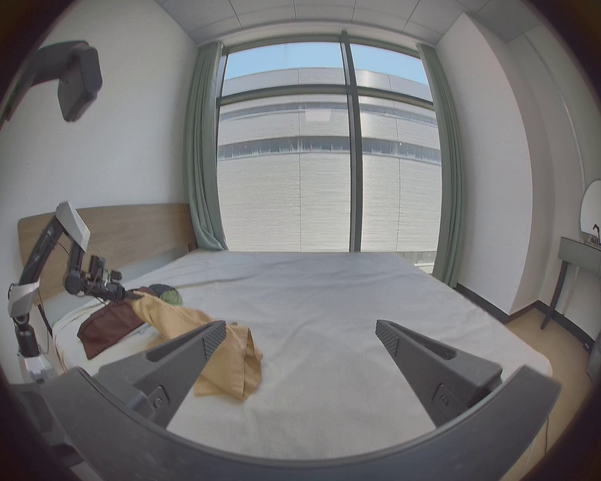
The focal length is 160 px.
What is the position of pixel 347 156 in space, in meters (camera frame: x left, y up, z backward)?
(-0.455, 0.804, -1.421)

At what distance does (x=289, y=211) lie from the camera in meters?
1.51

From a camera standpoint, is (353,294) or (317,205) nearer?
(353,294)

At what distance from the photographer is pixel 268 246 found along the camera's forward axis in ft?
5.16

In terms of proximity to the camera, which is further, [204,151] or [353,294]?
[204,151]

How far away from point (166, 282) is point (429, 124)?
8.700ft

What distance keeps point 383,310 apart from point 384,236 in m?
1.03

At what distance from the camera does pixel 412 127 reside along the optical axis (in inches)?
48.67

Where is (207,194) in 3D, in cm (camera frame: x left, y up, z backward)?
(87.2, 42.7, -136.6)

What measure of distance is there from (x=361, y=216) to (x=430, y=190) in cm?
81.3

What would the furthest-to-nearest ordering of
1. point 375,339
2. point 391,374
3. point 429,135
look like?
point 429,135, point 375,339, point 391,374

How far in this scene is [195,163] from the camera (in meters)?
1.27

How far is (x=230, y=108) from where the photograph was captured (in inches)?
53.63

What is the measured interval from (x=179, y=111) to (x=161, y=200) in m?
0.97

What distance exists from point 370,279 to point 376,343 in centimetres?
48.9

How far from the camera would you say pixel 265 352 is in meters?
0.40

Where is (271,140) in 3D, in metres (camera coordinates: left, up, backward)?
(0.283, 0.964, -1.402)

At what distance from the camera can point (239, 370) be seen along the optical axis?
0.30 meters

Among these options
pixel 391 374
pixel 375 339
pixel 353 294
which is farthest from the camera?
pixel 353 294

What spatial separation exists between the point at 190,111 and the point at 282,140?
1.04m

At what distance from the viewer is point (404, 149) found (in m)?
1.28

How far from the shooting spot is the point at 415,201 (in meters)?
1.35
